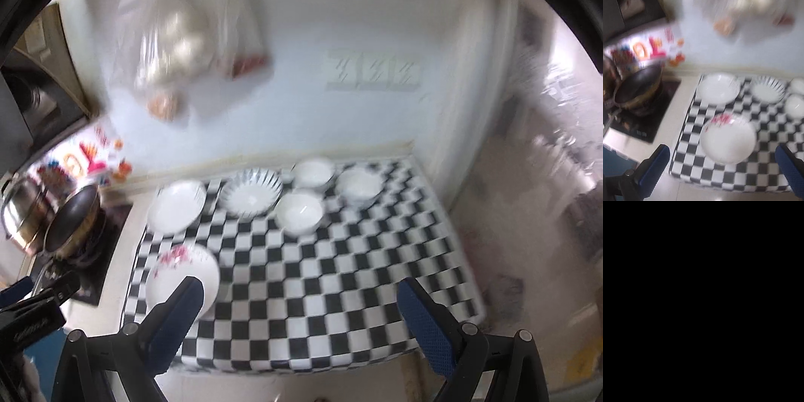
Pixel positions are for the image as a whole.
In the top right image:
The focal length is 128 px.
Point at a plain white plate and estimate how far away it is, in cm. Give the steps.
Pixel: (719, 89)
Edge pixels: (700, 90), (740, 89)
Apparent size = sqrt((740 - 700)**2 + (90 - 89)**2) = 40 px
Real size ~ 20.2 cm
Depth = focal length * real size / apparent size = 128 * 20.2 / 40 = 64.6 cm
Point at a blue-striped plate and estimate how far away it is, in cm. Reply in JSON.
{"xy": [768, 89], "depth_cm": 61.6}
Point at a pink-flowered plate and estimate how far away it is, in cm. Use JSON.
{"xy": [728, 139], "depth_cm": 47.7}
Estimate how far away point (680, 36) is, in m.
0.55
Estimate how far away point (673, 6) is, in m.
0.41
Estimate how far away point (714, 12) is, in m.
0.41
